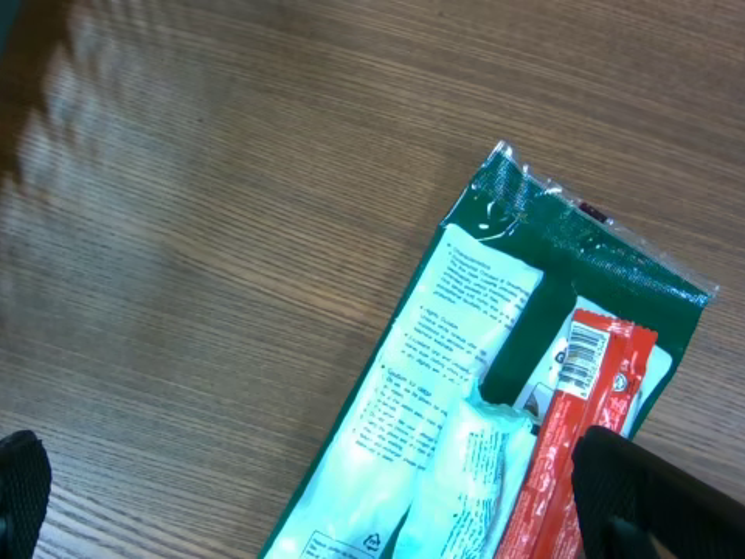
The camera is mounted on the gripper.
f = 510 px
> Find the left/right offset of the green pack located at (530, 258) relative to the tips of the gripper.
10.9 cm right
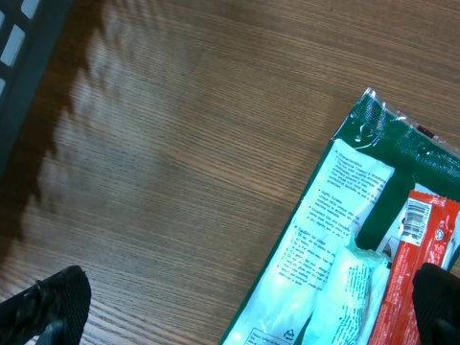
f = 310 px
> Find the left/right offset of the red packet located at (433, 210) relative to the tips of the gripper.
13.0 cm right
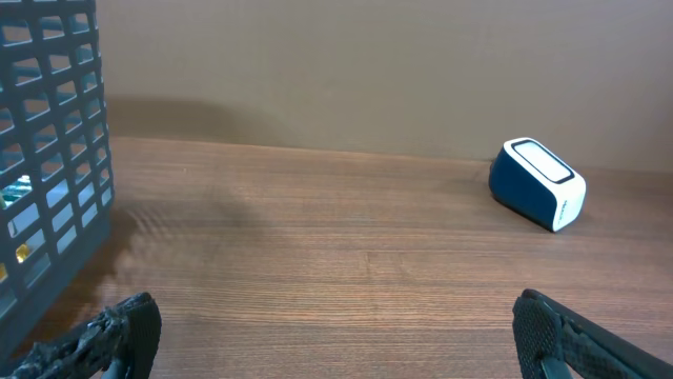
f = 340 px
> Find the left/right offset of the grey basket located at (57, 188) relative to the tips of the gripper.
22.8 cm left
